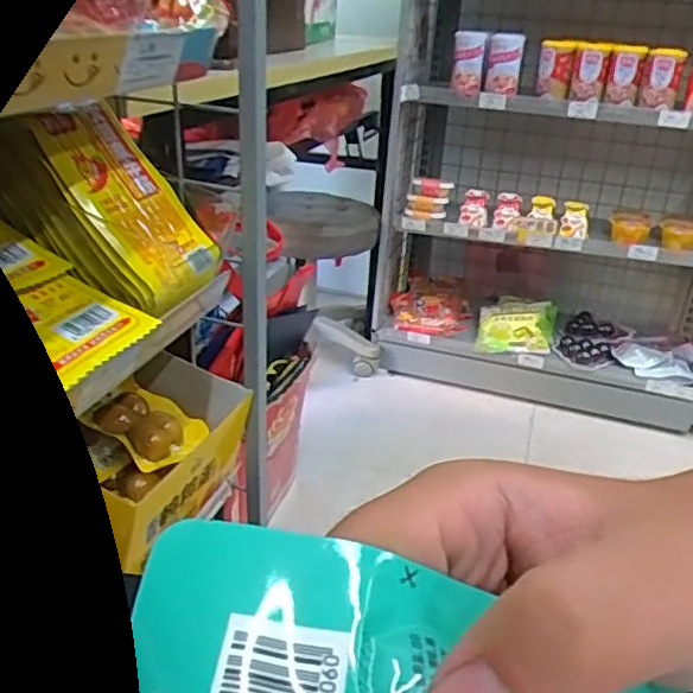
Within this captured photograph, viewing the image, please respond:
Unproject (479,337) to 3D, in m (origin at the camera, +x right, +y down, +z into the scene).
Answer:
(0.312, -0.021, 1.631)

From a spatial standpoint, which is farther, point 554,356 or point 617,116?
point 554,356

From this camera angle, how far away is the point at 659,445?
1.516 m

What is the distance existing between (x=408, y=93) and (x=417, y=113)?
15.0 centimetres

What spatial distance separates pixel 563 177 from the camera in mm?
1748

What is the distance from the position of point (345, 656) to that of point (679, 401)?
153.4cm

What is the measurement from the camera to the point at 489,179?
6.023ft

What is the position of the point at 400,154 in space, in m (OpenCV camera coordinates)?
(0.131, -0.464, 1.689)

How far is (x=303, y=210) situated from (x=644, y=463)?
94.2cm

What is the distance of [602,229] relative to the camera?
159.2cm

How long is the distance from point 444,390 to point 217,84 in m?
1.043

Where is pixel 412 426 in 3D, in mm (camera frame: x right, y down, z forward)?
(146, 177, 1546)

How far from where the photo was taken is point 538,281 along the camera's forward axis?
187.3 cm

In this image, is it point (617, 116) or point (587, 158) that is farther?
point (587, 158)

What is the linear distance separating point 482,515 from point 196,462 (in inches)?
13.32

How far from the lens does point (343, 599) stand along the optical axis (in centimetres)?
13.7

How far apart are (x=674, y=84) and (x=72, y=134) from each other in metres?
1.271

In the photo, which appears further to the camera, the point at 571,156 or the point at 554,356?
the point at 571,156

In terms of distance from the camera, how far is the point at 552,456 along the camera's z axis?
1.517 metres

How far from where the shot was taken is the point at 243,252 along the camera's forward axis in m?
1.010

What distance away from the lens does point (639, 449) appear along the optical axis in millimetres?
1522

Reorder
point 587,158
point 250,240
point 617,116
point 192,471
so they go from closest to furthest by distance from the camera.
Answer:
point 192,471 → point 250,240 → point 617,116 → point 587,158

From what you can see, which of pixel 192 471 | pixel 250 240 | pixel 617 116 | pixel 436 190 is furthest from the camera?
pixel 436 190
